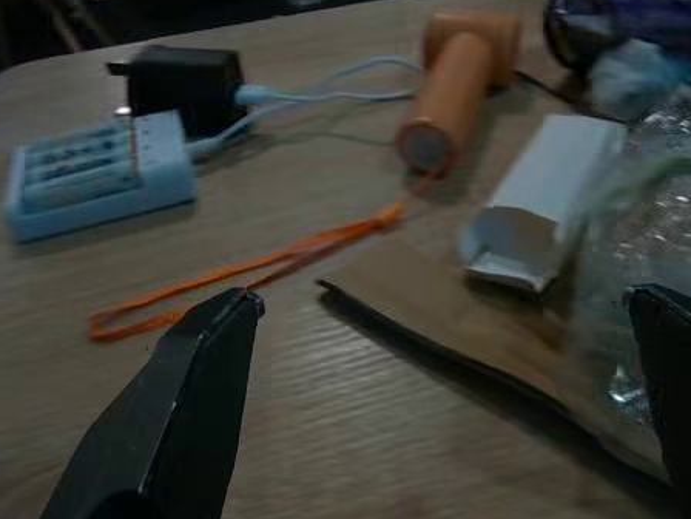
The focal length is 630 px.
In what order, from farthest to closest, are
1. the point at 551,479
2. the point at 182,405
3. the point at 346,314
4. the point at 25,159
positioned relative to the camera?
1. the point at 25,159
2. the point at 346,314
3. the point at 551,479
4. the point at 182,405

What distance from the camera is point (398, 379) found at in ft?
0.684

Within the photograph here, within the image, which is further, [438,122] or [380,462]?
[438,122]

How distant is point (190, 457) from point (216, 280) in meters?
0.187

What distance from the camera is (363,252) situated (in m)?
0.253

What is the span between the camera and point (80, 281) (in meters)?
0.270

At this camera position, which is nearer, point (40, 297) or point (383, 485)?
point (383, 485)

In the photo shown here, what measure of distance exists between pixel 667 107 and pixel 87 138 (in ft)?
0.909

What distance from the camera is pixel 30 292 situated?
0.269m

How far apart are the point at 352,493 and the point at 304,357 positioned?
0.175ft

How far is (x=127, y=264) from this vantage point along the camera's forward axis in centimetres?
27.4

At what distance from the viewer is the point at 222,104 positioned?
327mm

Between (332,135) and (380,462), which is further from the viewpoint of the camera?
(332,135)

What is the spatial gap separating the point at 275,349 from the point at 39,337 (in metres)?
0.093

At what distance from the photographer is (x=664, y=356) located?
93mm

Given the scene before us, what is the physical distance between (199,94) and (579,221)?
0.665ft

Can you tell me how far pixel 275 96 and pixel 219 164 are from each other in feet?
0.152

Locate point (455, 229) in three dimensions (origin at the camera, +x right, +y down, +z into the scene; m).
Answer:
(0.047, -0.013, 0.263)

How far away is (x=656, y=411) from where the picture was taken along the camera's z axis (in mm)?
95

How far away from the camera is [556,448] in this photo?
182 millimetres

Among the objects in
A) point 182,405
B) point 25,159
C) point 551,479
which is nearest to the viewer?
point 182,405

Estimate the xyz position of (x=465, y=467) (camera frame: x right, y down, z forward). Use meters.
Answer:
(0.034, 0.059, 0.182)

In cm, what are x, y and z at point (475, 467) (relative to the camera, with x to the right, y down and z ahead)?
(3.7, 5.9, 18.1)
